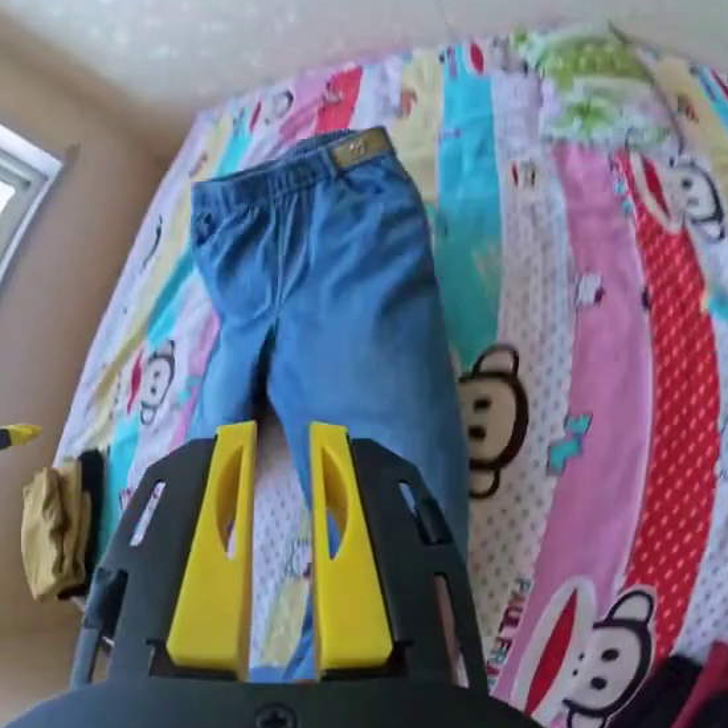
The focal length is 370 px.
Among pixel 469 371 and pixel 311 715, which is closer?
pixel 311 715

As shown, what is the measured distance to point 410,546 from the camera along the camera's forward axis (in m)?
0.075

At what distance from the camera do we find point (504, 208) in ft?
1.518

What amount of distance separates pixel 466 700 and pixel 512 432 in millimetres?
348

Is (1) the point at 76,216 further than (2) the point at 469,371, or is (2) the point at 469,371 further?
(1) the point at 76,216

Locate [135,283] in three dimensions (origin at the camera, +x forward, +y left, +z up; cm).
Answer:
(71.8, 49.9, 20.0)

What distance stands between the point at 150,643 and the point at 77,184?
4.672 ft

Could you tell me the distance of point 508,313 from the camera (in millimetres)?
411

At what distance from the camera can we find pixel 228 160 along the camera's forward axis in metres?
0.767

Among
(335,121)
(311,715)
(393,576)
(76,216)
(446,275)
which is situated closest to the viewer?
(311,715)

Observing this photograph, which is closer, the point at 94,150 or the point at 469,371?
the point at 469,371

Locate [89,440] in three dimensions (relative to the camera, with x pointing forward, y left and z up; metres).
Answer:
(0.601, 0.560, -0.141)

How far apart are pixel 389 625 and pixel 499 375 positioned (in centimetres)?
36.2

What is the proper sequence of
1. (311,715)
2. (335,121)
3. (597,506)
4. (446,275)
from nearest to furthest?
(311,715)
(597,506)
(446,275)
(335,121)

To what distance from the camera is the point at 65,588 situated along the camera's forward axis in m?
0.426

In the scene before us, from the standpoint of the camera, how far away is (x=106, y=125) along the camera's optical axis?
97.4 centimetres

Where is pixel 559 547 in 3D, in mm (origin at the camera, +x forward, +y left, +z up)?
(302, -194, -160)

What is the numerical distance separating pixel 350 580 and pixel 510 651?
1.114ft

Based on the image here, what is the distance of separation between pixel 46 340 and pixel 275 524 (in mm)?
1056

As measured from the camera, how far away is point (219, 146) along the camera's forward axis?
82.0 cm

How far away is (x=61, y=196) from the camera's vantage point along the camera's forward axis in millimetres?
883

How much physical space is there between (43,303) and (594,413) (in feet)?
4.457

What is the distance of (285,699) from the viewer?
3.7cm
